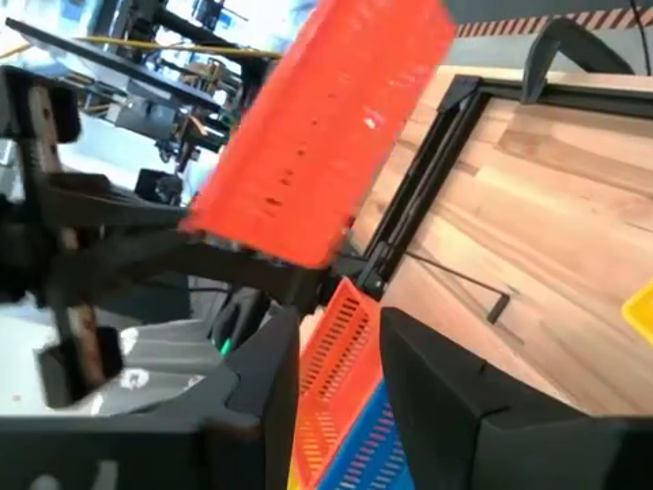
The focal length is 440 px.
(1) Range to the point at (369, 240)? [mm]
Solution: 767 mm
(2) depth from camera for the point at (170, 19)
[mm]
Solution: 1113 mm
(3) Tell me the distance between the camera and the point at (474, 38). [mm]
Solution: 2128 mm
(4) What depth would a depth sensor at the camera report for the point at (226, 347)? [mm]
Solution: 1070 mm
(5) Which is the far one, the point at (561, 42) or the point at (561, 343)?
Solution: the point at (561, 42)
(6) distance from camera to the point at (414, 213)? [mm]
Solution: 674 mm
(7) The point at (414, 213) and the point at (561, 343): distance? [mm]
Solution: 298 mm
(8) Next, the distance between the point at (369, 240) and the point at (226, 347). [mm]
Solution: 511 mm
